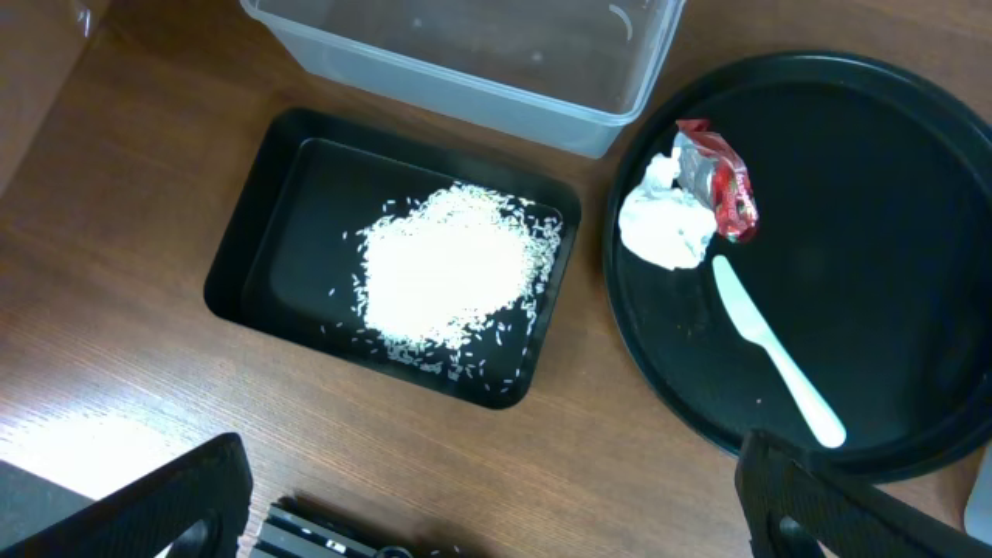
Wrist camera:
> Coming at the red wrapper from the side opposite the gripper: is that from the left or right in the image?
right
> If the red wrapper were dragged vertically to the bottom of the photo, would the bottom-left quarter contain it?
no
